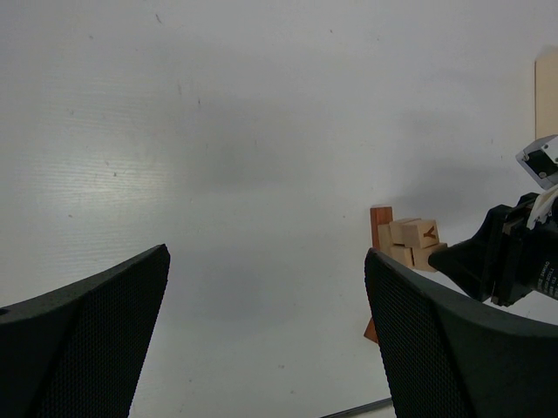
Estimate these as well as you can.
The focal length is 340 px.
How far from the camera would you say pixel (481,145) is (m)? roughly 0.593 m
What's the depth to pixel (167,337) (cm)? roughly 40.8 cm
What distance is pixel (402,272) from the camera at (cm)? roughly 11.0 cm
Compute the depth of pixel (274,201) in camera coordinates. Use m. roughly 0.458 m
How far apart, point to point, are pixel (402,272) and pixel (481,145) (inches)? roughly 23.3 in
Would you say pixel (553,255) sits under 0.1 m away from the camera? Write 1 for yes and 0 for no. 0
